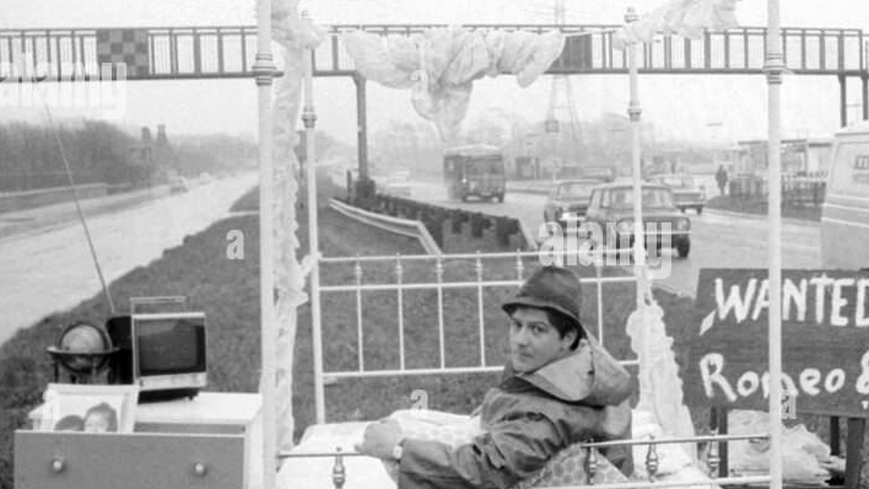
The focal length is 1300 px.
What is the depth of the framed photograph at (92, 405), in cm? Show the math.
Opposite edges: (34, 410), (136, 412)
Real size ≈ 36.5 cm
Size in the image = √((136 - 34)² + (412 - 410)²) = 102 px
Depth = focal length × real size / size in the image = 1300 × 36.5 / 102 = 465.2 cm
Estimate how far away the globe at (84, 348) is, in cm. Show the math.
Opposite edges: (47, 352), (113, 352)
Real size ≈ 25.7 cm
Size in the image = 113 - 47 = 66 px
Depth = focal length × real size / size in the image = 1300 × 25.7 / 66 = 506.2 cm
